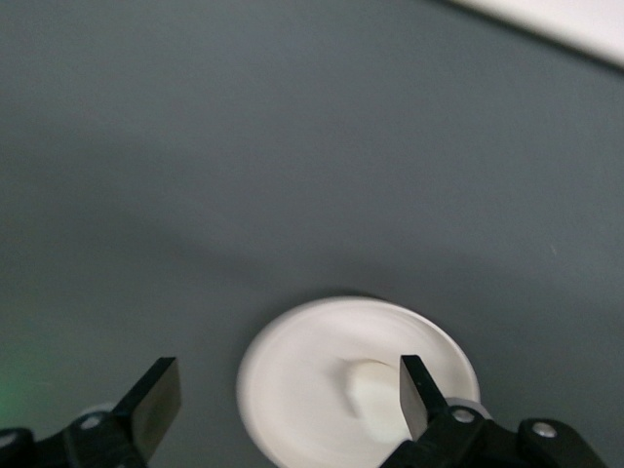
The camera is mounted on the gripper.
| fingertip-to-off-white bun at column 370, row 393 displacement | right 6.1 cm, then down 9.4 cm, then forward 17.0 cm |
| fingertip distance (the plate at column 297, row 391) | 19.6 cm |
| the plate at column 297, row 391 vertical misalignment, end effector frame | down 9.3 cm |
